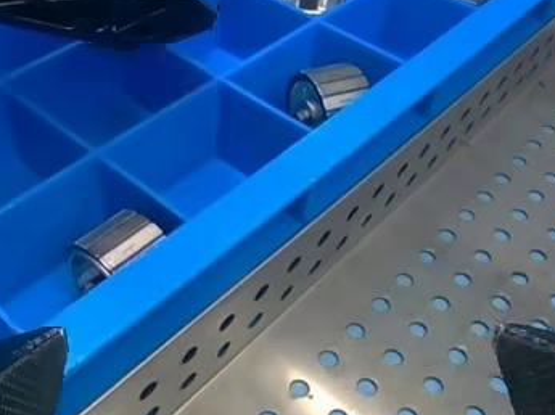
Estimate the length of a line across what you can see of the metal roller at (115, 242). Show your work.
Actual size ≈ 2.8 cm
Edges: (73, 272), (148, 220)
Size in the image = √((148 − 73)² + (272 − 220)²) = 91 px
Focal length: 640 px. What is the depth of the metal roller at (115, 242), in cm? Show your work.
Depth = focal length × actual size / size in the image = 640 × 2.8 / 91 = 19.7 cm
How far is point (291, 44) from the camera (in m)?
0.25
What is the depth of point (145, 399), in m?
0.17
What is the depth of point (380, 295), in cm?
23.1
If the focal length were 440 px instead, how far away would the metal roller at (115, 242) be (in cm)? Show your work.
Depth = focal length × actual size / size in the image = 440 × 2.8 / 91 = 13.5 cm
